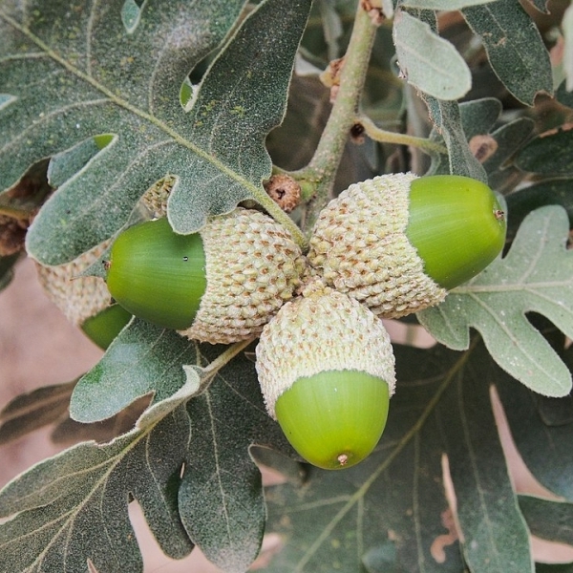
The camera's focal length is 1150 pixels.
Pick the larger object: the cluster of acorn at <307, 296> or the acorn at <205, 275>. The cluster of acorn.
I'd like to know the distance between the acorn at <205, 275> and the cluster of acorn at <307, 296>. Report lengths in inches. 0.6 inches.
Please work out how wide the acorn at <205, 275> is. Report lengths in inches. 0.7 inches.
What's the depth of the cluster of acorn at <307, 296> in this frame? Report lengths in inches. 6.5 inches.
